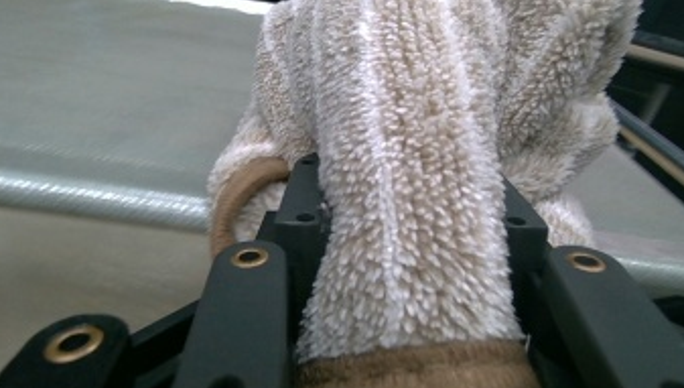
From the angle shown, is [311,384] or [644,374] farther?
[311,384]

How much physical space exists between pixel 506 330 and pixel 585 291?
1.3cm

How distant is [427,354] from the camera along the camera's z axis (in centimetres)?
6.6

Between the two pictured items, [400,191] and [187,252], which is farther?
[187,252]

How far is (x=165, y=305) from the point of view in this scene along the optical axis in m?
0.33

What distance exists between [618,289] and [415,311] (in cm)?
3.0

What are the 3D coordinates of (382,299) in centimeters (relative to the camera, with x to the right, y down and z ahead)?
(0.6, 1.6, 6.9)

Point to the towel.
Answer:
(433, 104)

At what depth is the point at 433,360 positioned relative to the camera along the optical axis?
0.215 ft

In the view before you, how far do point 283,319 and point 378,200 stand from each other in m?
0.03

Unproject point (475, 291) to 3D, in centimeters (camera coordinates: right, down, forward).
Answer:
(2.1, 1.5, 6.9)

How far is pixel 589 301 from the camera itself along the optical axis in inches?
2.47

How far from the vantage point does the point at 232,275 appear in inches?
2.70

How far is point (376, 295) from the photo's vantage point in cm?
7.0

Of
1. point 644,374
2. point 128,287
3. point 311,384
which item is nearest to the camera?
point 644,374

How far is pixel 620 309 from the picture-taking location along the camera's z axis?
6.1 cm

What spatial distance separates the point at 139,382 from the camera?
65 millimetres
